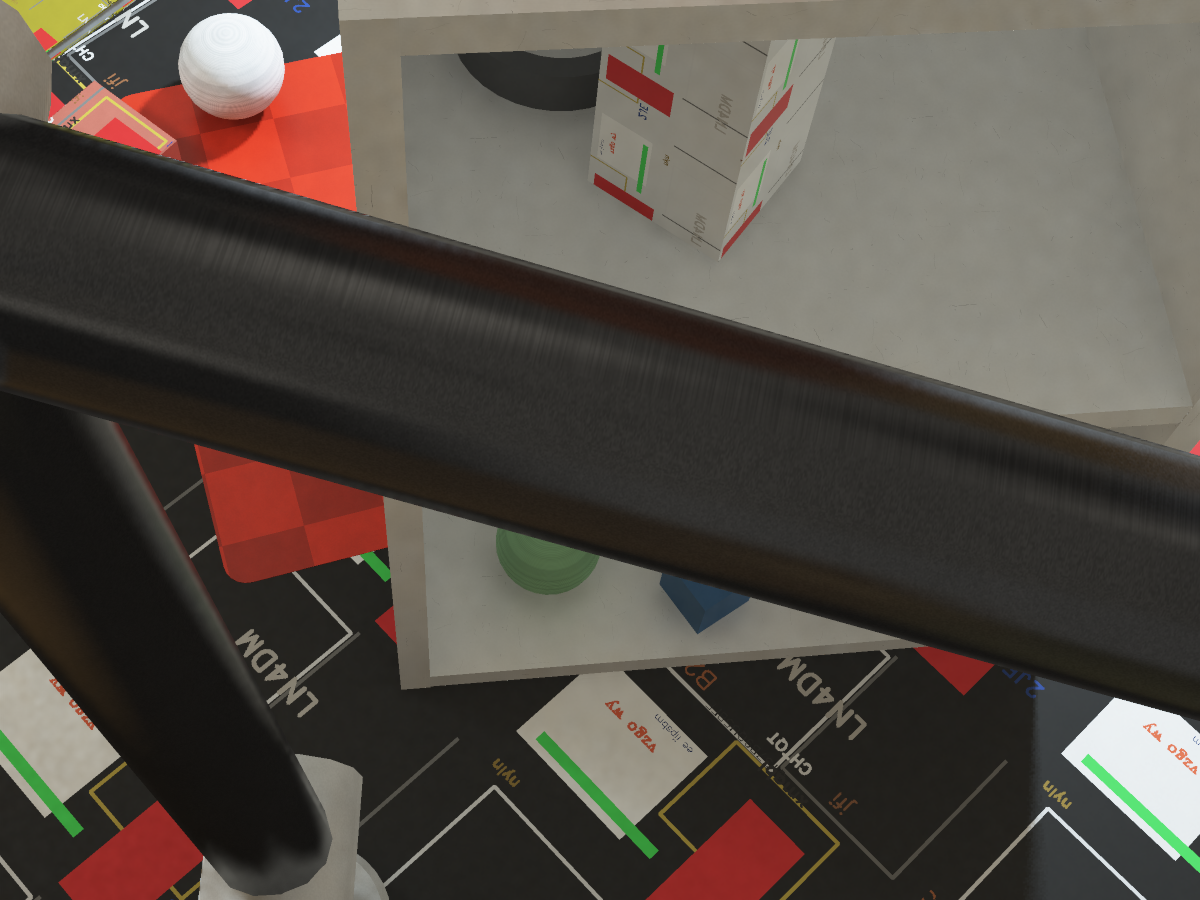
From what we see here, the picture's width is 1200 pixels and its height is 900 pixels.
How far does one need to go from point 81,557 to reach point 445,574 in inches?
22.24

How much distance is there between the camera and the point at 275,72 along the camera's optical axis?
1085mm

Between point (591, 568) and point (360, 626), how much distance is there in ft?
0.44

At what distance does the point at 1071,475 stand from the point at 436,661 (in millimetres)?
667

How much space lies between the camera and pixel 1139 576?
0.32 meters

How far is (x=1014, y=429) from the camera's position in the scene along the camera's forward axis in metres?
0.32

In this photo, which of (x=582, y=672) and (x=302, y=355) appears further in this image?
(x=582, y=672)

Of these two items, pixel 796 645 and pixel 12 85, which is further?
pixel 796 645

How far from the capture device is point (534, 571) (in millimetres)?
935

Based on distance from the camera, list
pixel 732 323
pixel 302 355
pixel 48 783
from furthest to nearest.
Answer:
pixel 48 783 > pixel 732 323 > pixel 302 355

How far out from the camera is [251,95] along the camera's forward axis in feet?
3.54

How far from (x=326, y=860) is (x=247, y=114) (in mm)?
534

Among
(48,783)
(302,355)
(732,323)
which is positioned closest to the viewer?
(302,355)

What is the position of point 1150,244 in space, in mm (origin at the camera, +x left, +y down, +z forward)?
(-239, -89, 779)

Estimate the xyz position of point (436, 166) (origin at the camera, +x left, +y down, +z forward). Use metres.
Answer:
(0.071, -0.123, 0.774)

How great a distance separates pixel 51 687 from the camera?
0.95 m

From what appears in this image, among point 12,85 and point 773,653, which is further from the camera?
point 773,653

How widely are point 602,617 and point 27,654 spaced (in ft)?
1.01

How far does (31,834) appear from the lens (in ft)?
3.00

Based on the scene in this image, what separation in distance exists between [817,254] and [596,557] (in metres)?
0.25

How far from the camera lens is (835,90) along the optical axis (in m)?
0.81

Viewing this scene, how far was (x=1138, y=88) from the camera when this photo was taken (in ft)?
2.56

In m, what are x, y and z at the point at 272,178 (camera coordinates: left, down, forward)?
(0.201, -0.167, 1.101)
